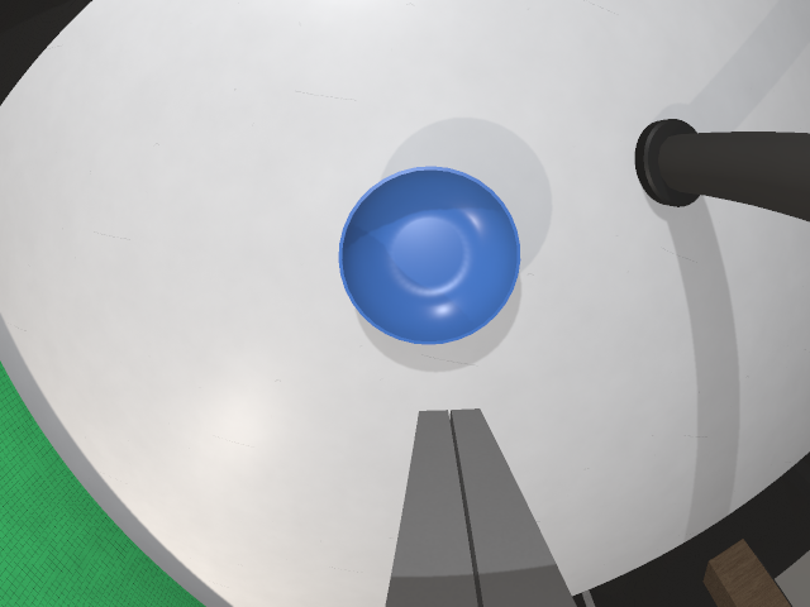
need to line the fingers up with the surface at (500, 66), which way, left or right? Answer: right
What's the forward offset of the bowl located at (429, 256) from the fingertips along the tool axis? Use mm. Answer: 261
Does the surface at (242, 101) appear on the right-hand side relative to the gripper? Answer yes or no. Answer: no
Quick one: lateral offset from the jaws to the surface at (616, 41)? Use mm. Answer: 196 to the right
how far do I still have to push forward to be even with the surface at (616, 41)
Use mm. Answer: 275
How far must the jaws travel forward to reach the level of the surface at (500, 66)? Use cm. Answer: 27.3
